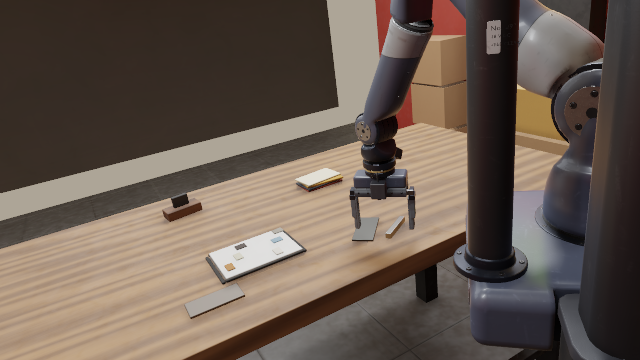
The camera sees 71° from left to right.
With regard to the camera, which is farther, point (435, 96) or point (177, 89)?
point (177, 89)

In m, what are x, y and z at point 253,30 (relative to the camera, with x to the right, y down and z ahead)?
(-0.758, -1.705, 5.114)

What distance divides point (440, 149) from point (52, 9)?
417.2cm

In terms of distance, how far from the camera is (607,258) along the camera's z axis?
39.6cm

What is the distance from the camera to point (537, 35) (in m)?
0.577

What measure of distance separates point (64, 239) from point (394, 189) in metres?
0.925

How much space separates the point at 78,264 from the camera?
1095 mm

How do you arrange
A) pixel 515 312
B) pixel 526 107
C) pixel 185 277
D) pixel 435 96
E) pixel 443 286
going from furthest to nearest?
pixel 435 96 > pixel 443 286 > pixel 526 107 > pixel 185 277 > pixel 515 312

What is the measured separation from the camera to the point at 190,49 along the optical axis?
190.39 inches

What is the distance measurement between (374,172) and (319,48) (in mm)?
4920

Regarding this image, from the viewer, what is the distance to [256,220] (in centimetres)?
119.5

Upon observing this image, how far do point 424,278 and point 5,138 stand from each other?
4.194 metres

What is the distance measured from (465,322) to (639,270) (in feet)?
5.321

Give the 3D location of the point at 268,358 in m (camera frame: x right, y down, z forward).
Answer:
(-0.210, 0.729, 1.831)

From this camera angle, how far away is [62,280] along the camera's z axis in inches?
40.67

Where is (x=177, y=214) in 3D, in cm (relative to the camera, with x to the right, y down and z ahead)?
(-40.1, 9.7, 126.3)

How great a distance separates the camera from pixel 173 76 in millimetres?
4825

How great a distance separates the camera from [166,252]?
3.589 feet

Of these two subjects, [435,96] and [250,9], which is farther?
[250,9]

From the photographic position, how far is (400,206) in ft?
3.812

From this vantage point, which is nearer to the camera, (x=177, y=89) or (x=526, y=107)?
(x=526, y=107)

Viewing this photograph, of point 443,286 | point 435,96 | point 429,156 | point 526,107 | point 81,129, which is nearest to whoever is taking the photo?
point 429,156

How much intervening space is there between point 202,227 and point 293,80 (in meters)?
4.526
